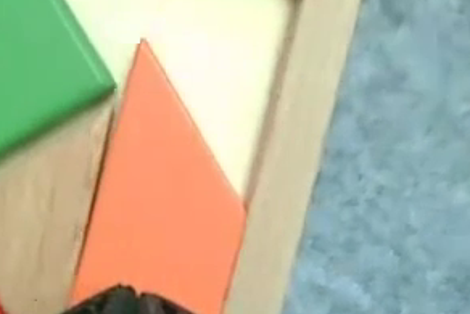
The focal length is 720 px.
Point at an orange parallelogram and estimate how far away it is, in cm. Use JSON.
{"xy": [163, 190], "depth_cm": 12.1}
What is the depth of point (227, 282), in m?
0.123
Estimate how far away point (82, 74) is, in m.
0.120
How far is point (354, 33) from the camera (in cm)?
13.0
